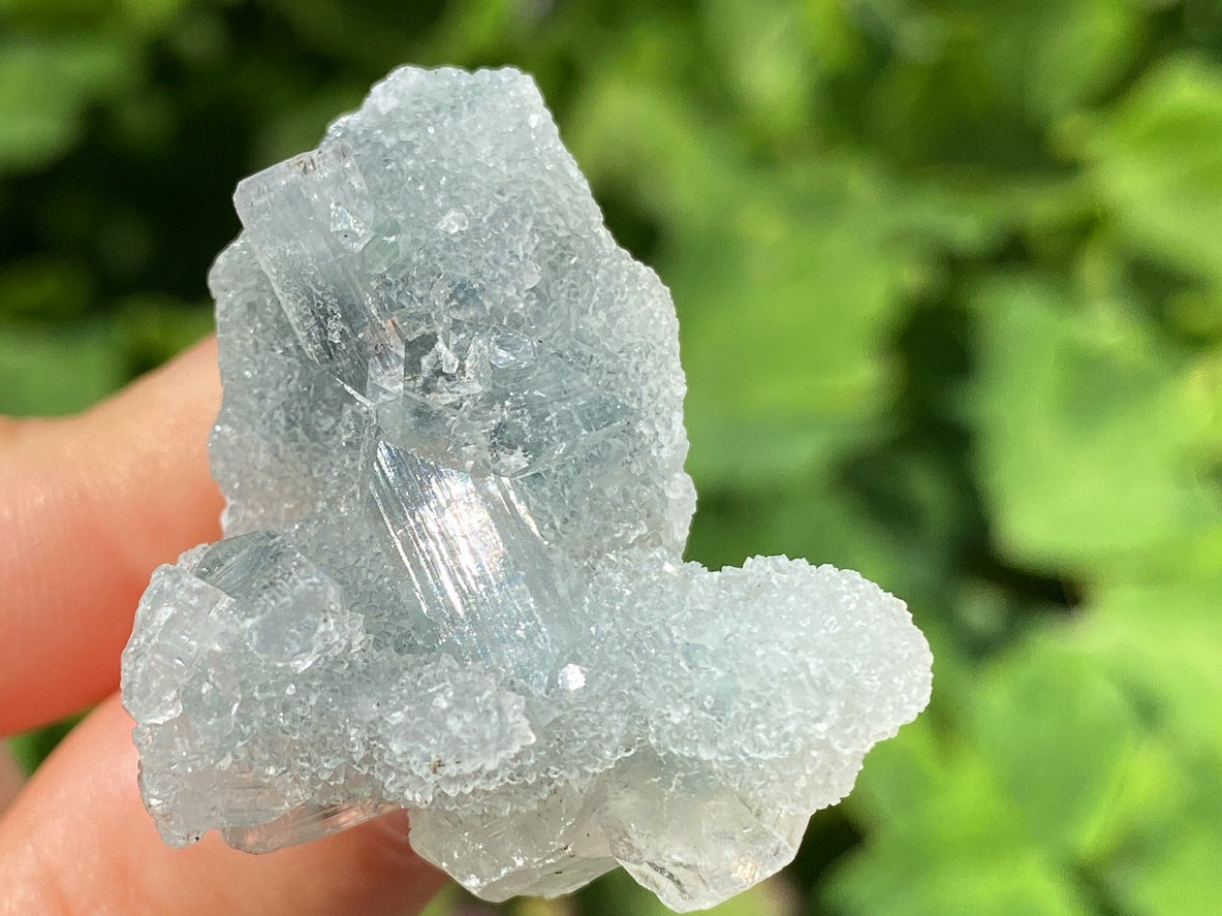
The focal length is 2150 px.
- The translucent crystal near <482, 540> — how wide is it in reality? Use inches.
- 1.5 in, roughly.
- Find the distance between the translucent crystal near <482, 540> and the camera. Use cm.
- It's about 10.1 cm away.
